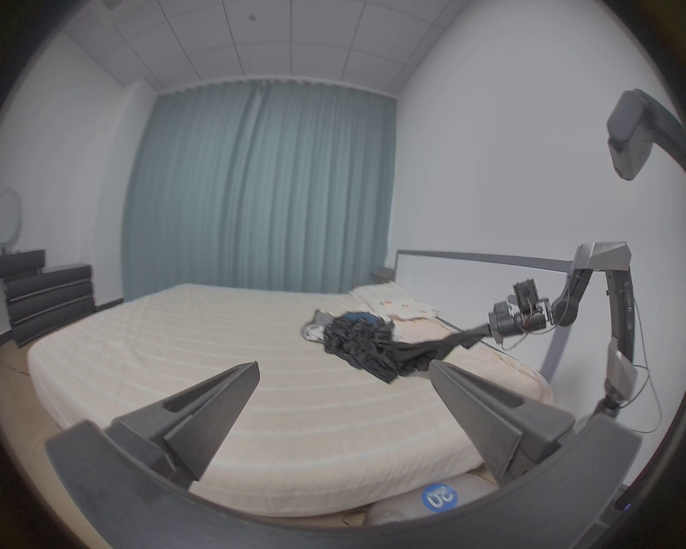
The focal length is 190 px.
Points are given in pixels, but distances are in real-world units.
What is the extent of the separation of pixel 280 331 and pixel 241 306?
1.425 feet

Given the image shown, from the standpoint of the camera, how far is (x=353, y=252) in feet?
6.66

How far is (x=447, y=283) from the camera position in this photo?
105.7cm

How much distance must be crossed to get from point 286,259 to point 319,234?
0.44 m

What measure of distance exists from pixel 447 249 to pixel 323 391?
1089 mm

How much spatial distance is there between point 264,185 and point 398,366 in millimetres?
1976

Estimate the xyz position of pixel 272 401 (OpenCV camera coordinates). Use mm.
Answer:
(-180, 333, 409)

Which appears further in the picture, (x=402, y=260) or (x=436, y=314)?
(x=402, y=260)

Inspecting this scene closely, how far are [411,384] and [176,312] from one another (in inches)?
46.88

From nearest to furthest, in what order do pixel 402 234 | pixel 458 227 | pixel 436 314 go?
pixel 458 227, pixel 436 314, pixel 402 234

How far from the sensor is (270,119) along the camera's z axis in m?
1.64

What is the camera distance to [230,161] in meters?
1.63

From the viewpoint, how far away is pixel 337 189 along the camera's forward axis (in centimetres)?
189.2

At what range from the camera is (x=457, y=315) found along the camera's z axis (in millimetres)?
945

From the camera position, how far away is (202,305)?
98.6cm

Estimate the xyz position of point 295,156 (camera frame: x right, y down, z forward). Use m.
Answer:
(-0.500, -1.260, 1.758)

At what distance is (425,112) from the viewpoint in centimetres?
127.7

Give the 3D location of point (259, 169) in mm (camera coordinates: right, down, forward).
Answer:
(-872, -1107, 1708)

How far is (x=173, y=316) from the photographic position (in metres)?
0.76

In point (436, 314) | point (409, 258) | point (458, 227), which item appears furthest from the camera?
point (409, 258)

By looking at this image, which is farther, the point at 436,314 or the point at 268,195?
the point at 268,195

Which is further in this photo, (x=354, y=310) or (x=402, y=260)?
(x=402, y=260)

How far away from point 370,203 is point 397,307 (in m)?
1.32
